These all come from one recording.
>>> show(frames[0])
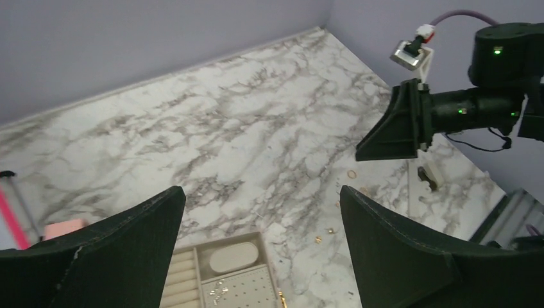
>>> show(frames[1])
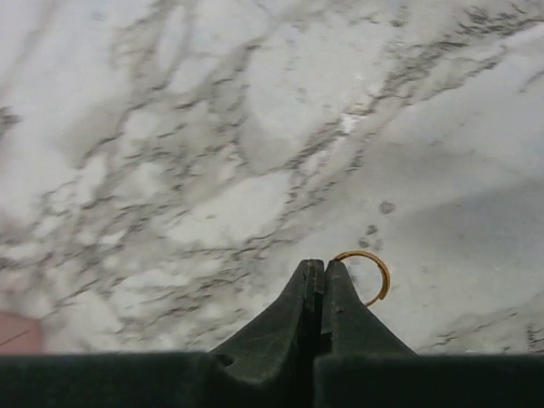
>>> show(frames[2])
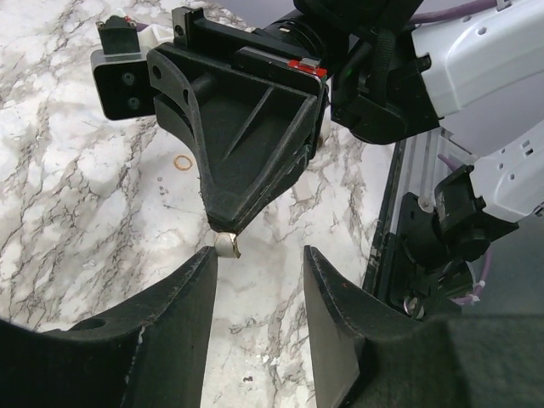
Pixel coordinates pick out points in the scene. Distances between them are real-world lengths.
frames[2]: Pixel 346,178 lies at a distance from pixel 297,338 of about 250 millimetres.
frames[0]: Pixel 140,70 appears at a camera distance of 619 millimetres.
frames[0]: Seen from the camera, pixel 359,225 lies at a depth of 117 millimetres.
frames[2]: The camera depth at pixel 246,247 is 418 millimetres.
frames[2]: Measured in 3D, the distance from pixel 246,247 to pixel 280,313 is 81 millimetres.
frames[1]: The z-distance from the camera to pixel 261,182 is 211 millimetres.
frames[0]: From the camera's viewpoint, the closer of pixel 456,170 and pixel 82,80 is pixel 82,80.
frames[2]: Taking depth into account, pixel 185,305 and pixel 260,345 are 298 millimetres apart.
